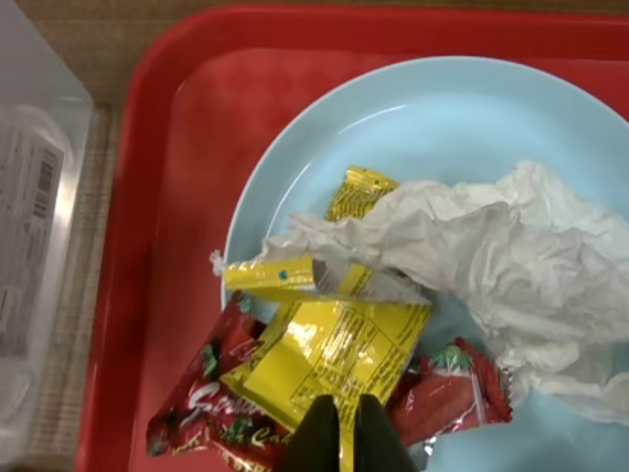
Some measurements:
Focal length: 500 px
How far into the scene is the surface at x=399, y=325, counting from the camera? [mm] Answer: 156 mm.
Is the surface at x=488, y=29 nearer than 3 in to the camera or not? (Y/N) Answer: N.
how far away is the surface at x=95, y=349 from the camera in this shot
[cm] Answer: 19.2 cm.
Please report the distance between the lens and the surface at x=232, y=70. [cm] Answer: 23.0 cm.
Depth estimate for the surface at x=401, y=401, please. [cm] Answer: 16.3 cm.
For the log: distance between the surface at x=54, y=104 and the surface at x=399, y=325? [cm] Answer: 15.2 cm.
